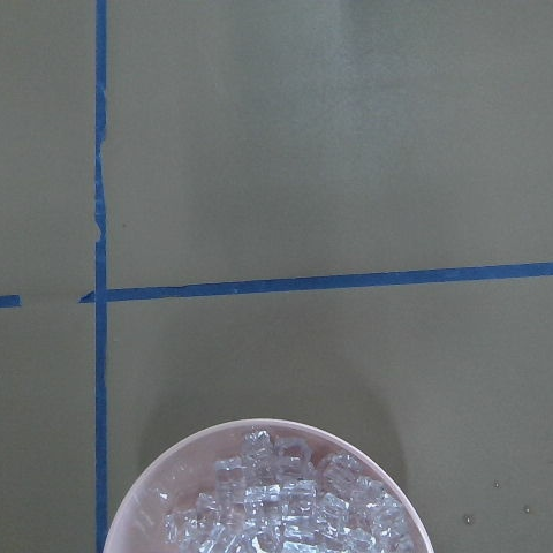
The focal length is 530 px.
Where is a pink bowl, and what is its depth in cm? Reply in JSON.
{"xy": [169, 471], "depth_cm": 34.4}
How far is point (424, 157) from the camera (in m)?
0.421
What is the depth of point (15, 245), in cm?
45.9
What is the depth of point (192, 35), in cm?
45.8
